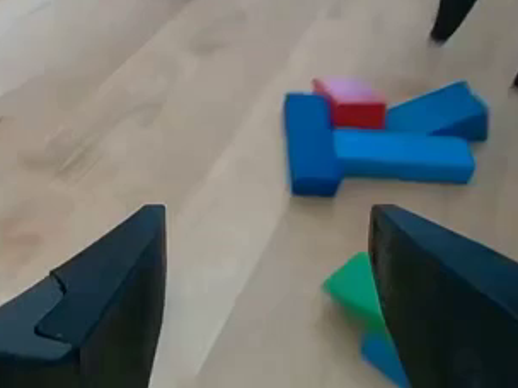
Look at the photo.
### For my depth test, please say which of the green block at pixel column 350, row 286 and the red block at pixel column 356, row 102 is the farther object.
the red block

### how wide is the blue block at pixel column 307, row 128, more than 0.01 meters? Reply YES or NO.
YES

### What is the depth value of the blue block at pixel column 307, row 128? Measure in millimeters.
313 millimeters

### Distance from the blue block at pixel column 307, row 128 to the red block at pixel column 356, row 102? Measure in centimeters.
3.3 centimeters

